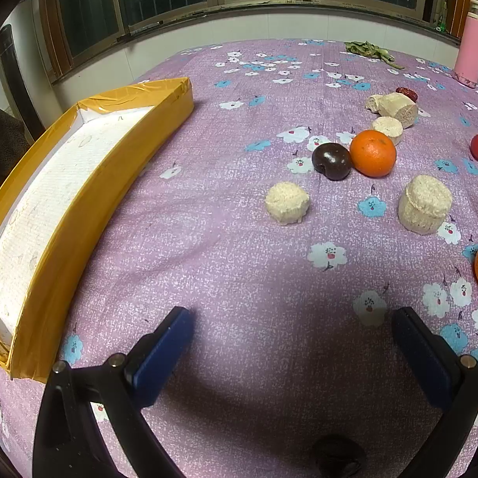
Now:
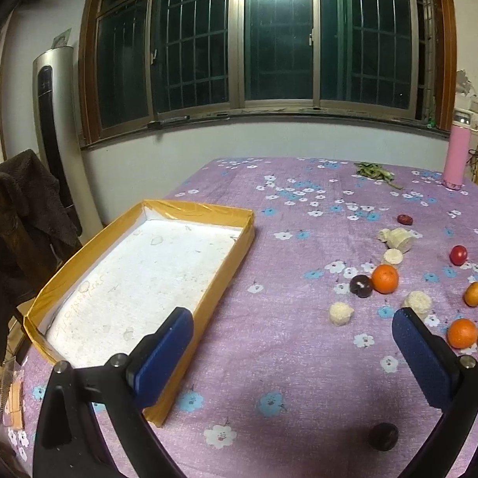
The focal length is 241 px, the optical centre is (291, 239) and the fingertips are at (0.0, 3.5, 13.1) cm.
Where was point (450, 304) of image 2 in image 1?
[475, 212]
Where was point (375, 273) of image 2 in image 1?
[355, 141]
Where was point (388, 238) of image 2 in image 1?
[381, 104]
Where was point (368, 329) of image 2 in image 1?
[339, 234]
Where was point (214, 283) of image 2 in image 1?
[102, 168]
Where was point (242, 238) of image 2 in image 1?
[164, 108]
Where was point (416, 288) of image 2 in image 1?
[425, 175]
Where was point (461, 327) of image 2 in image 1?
out of view
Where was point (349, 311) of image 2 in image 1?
[302, 198]
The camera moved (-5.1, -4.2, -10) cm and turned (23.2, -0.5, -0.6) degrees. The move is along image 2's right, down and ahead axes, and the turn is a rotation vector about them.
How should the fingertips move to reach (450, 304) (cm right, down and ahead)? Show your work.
Same point in image 1: (475, 212)
Lens distortion: too large to triangulate
Depth by eye ≈ 24.2 cm
Right of the camera ≈ 19.7 cm
Down from the camera ≈ 8.1 cm
Offset = (right, down, depth) - fingertips = (19.7, 8.1, 24.2) - (0.0, 3.5, 13.1) = (19.7, 4.6, 11.1) cm
Between the fingers? no
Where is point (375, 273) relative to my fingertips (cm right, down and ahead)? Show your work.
Same point in image 1: (355, 141)
Lens distortion: too large to triangulate
Depth by eye ≈ 26.5 cm
Right of the camera ≈ 9.7 cm
Down from the camera ≈ 4.0 cm
Offset = (right, down, depth) - fingertips = (9.7, 4.0, 26.5) - (0.0, 3.5, 13.1) = (9.7, 0.5, 13.4) cm
Between the fingers? no
